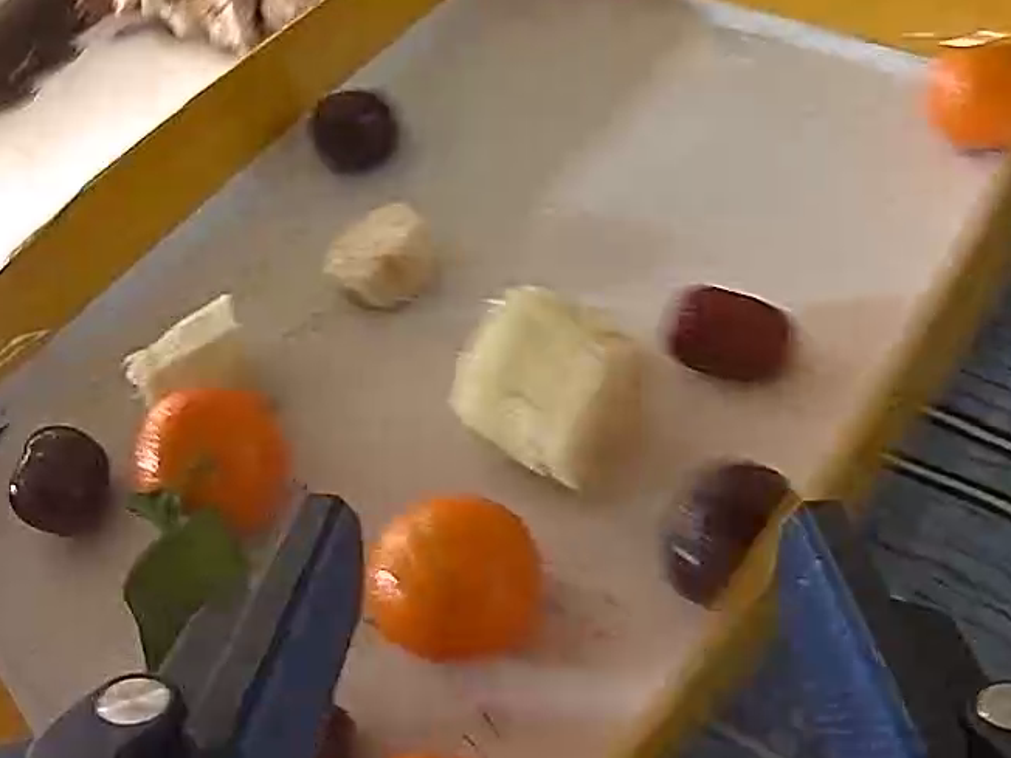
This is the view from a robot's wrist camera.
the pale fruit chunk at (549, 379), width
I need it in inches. 1.6 in.
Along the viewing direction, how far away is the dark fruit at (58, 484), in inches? 8.6 in.
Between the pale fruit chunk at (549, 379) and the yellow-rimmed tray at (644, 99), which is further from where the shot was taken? The yellow-rimmed tray.
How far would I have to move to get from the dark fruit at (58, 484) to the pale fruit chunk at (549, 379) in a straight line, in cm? 13.4 cm.
